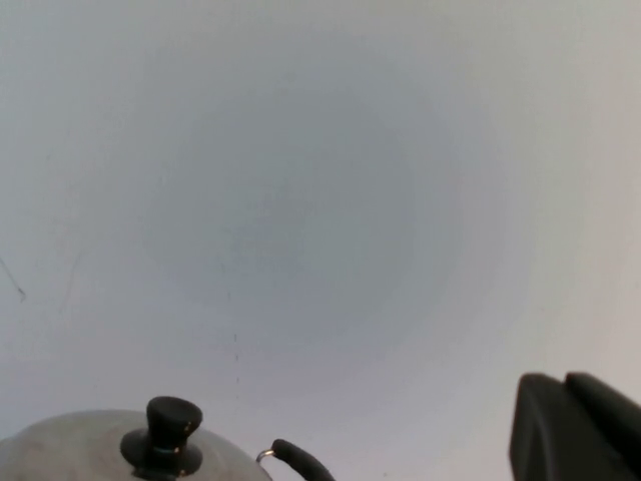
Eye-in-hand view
Operator: Along the viewing direction, how far away is the point at (553, 289)? Tell me briefly.
Robot: It's about 53.9 cm away.
Operator: In three-dimensional space, how far apart are the point at (553, 289) and the point at (125, 90)? Tell me briefly.
Robot: Looks like 40.6 cm.
Operator: how far is it the point at (541, 157) to the point at (129, 339)
Tell me briefly.
Robot: My estimate is 38.9 cm.
Operator: The point at (52, 38) — depth? Tell me briefly.
Robot: Close to 50.0 cm.
Operator: At what distance from the camera does the point at (216, 402) appear? Tell me briefly.
Robot: The depth is 54.3 cm.
Operator: distance from camera to the point at (129, 339)? Tell me briefly.
Robot: Roughly 53.1 cm.
Operator: From the camera, how far is the point at (180, 48)? Tell me briefly.
Robot: I'd say 49.8 cm.
